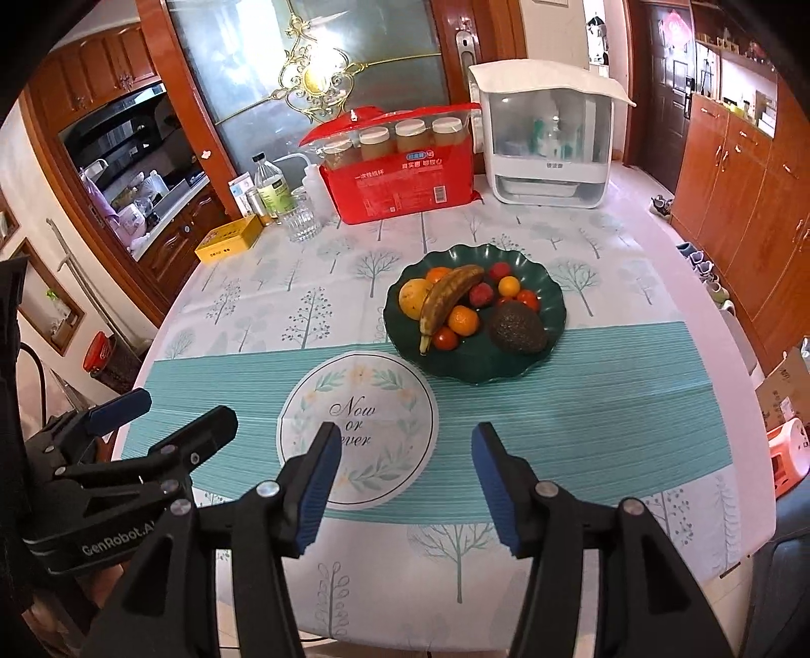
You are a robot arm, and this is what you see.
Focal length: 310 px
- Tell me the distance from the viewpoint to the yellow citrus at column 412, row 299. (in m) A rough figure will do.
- Depth: 0.38 m.
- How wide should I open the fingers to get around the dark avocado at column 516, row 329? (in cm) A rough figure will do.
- Roughly 7 cm.
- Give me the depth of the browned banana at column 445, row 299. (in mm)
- It's 355 mm away.
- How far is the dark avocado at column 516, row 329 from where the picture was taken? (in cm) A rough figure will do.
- The dark avocado at column 516, row 329 sits about 33 cm away.
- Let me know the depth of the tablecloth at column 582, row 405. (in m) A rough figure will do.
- Roughly 0.31 m.
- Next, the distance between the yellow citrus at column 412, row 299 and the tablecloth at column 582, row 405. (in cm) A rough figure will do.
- Looks like 24 cm.
